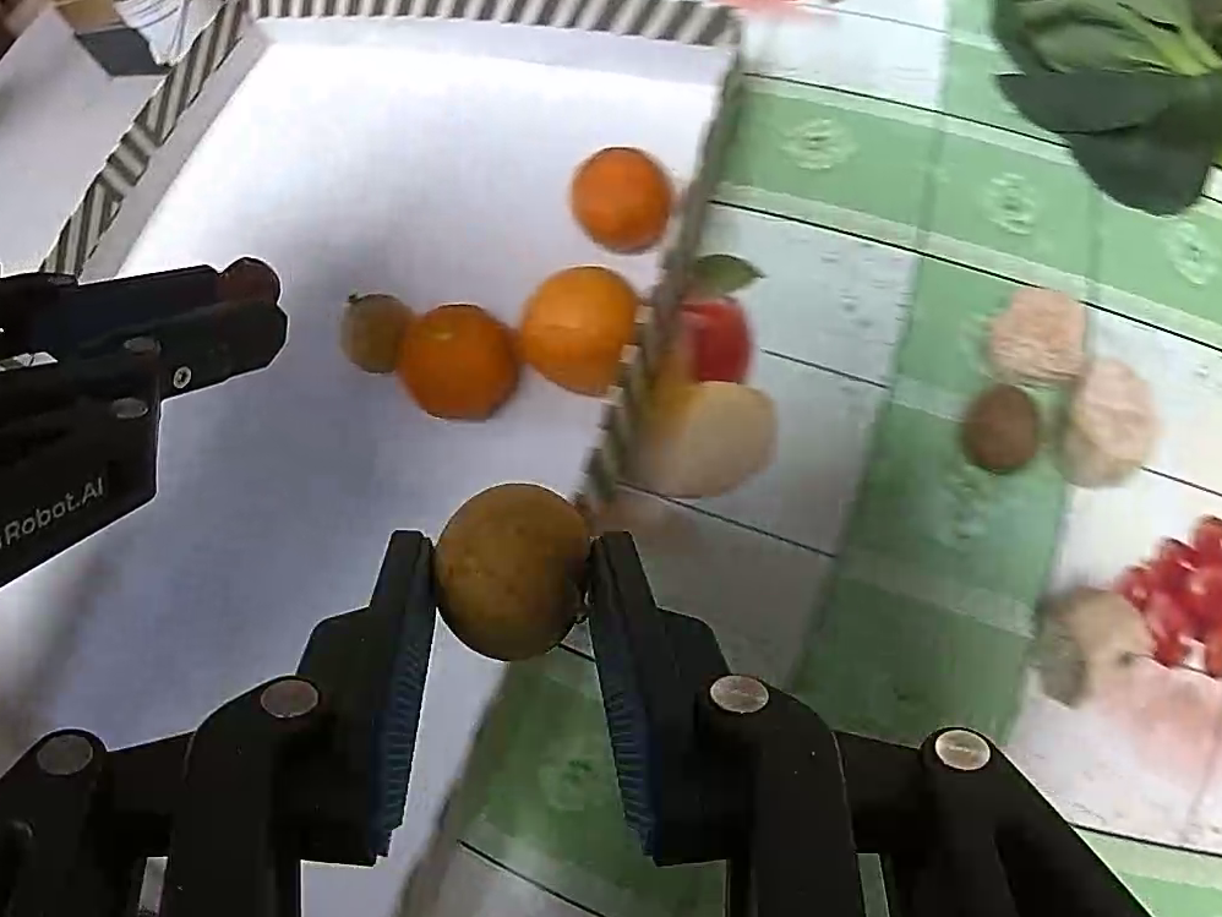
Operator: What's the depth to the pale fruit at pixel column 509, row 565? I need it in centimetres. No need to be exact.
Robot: 11
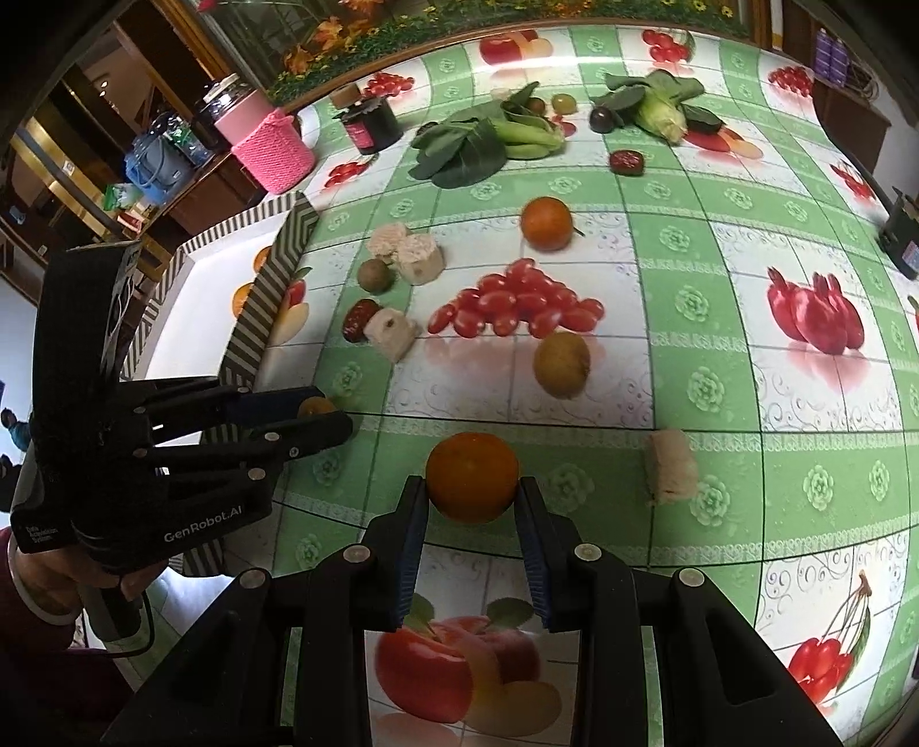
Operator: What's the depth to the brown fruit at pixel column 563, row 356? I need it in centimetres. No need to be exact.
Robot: 14
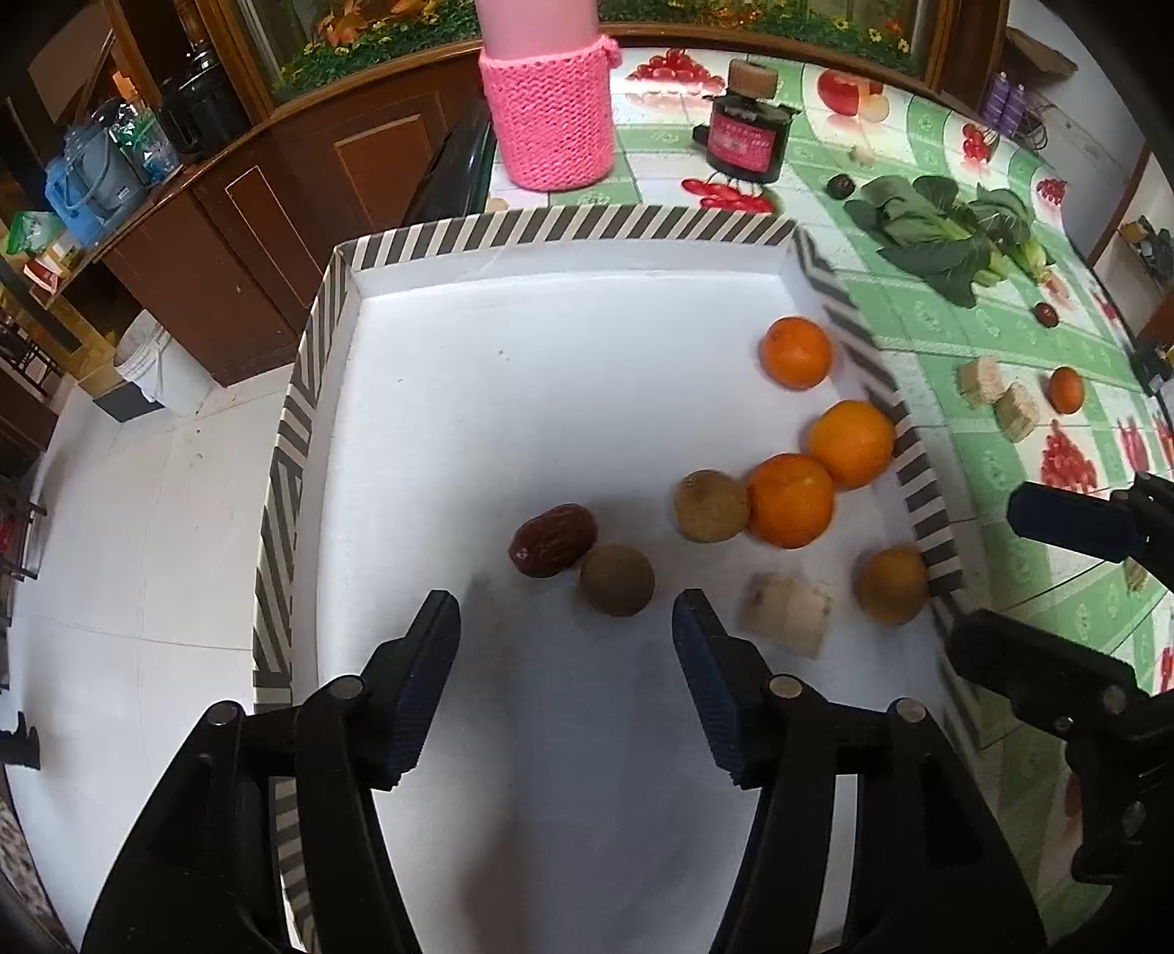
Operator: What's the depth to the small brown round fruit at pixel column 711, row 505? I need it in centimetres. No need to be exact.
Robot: 14
